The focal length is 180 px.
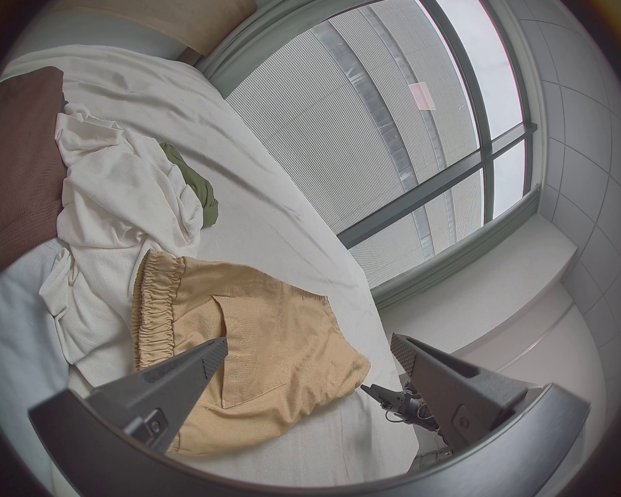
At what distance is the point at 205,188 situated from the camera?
9.96 inches

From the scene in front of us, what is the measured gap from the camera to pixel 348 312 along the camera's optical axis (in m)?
0.646

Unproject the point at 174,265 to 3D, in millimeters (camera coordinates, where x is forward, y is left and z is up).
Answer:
(116, 108, -13)

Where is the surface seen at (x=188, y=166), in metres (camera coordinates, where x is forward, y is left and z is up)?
(0.236, 0.202, 0.136)

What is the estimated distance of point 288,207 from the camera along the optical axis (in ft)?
2.204

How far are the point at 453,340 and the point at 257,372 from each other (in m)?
2.035

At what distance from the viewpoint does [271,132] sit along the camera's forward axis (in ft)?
3.135

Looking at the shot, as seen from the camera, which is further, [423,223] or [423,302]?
[423,302]

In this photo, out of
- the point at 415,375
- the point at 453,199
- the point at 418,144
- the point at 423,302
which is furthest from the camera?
the point at 423,302

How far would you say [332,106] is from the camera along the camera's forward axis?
0.906m

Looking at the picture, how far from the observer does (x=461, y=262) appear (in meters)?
1.561

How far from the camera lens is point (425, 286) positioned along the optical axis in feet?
5.609

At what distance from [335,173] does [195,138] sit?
998 mm

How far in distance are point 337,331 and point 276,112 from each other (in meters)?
1.172

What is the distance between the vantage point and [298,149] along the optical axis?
3.446 feet

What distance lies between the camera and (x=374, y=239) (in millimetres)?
1469

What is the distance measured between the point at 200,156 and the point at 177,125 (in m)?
0.106

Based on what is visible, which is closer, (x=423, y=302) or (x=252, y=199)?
(x=252, y=199)

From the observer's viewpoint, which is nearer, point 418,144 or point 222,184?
point 222,184

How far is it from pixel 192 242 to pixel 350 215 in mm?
1328

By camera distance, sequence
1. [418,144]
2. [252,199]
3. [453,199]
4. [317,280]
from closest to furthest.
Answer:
[252,199] → [317,280] → [418,144] → [453,199]

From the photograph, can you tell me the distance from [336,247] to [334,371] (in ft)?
2.766

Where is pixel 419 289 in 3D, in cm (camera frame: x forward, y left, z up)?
(173.5, -122.0, -45.4)
